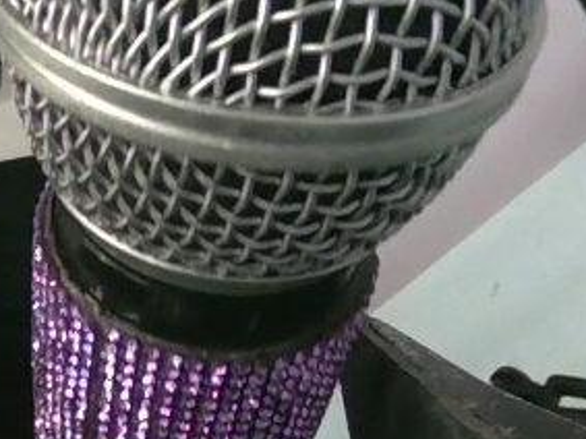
1. What distance separates the spot at x=237, y=179 from the camera? In cm, please. Answer in JSON.
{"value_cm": 7.5}
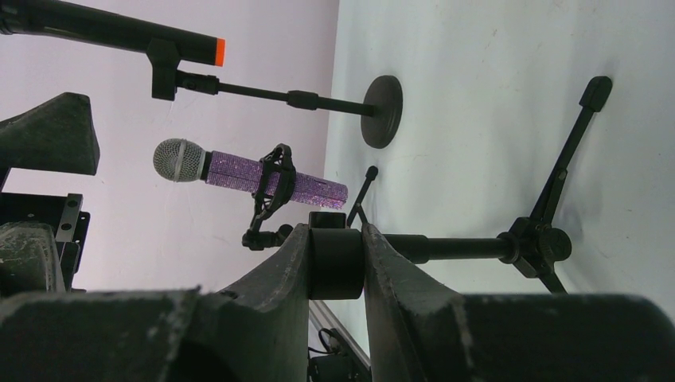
2. What distance separates the spot at x=567, y=104 from the camera? In cm, please. Answer in JSON.
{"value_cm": 25.3}
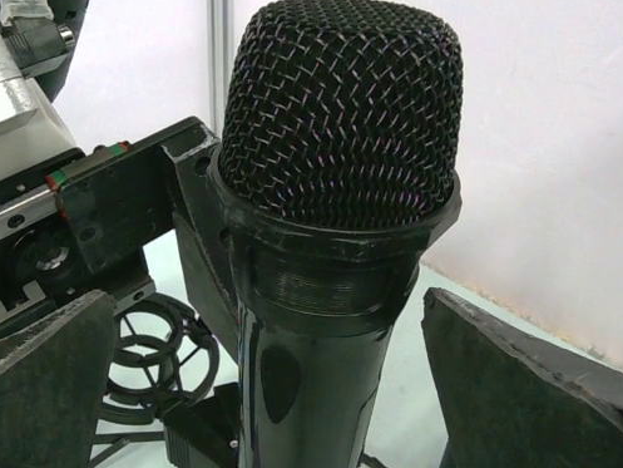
3. What distance separates the spot at x=21, y=267 from the camera? In cm, please. Answer in JSON.
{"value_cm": 19.8}
